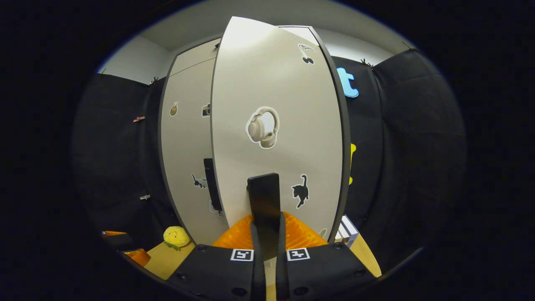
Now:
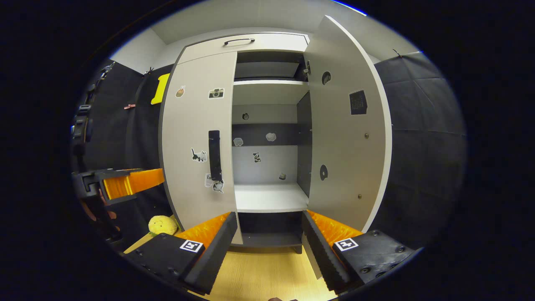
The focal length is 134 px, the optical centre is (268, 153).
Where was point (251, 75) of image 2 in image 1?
hidden
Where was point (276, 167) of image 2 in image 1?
hidden
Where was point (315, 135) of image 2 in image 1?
hidden
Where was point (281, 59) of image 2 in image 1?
hidden
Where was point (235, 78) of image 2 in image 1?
hidden
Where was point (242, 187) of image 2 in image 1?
hidden
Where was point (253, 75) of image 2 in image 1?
hidden
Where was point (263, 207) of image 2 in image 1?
hidden
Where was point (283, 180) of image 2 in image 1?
hidden
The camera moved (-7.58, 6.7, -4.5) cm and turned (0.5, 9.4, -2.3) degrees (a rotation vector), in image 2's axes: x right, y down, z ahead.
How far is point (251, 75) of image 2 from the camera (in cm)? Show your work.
Same point in image 1: hidden, so can't triangulate
Depth ≈ 58.2 cm
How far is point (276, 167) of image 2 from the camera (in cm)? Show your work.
Same point in image 1: hidden, so can't triangulate
Depth ≈ 65.5 cm
